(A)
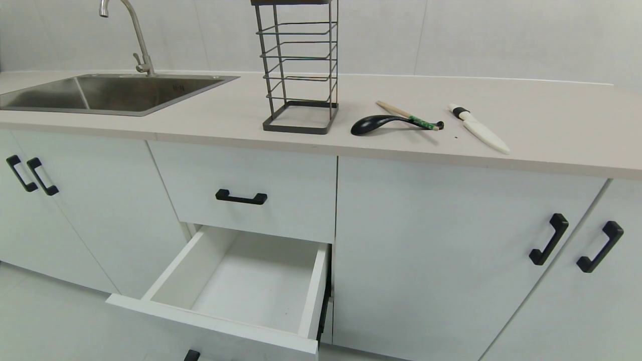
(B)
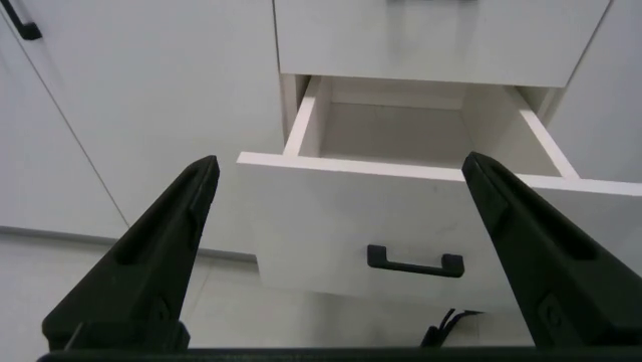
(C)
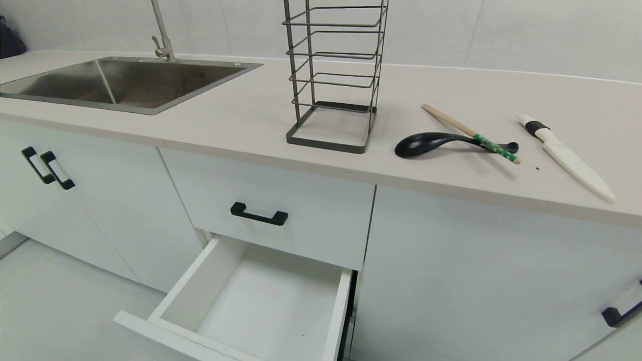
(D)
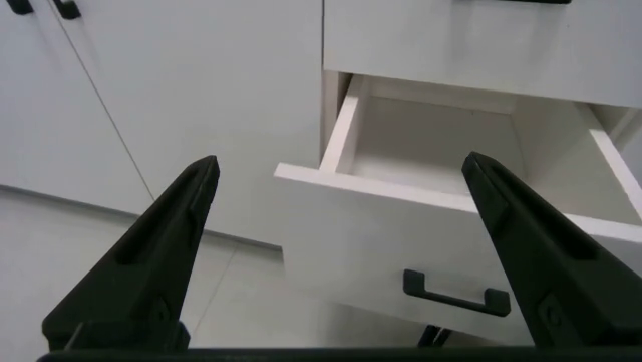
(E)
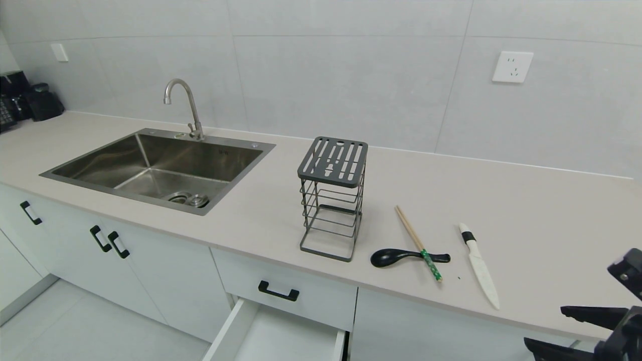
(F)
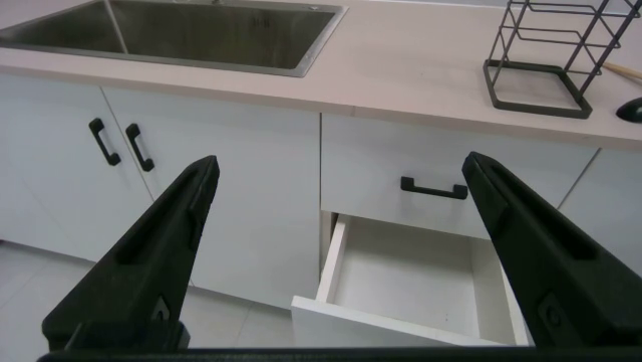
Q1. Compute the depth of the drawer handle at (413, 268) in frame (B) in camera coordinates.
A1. About 35.3 cm from the camera.

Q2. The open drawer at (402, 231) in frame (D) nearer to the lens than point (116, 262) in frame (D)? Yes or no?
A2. no

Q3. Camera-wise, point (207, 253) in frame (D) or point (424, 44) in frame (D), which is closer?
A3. Point (424, 44) in frame (D), I think.

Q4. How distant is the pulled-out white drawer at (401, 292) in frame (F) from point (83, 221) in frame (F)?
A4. roughly 82.1 cm

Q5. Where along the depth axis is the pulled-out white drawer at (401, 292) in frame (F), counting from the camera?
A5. Close to 70.1 cm.

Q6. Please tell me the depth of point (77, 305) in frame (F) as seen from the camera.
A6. About 6.9 cm from the camera.

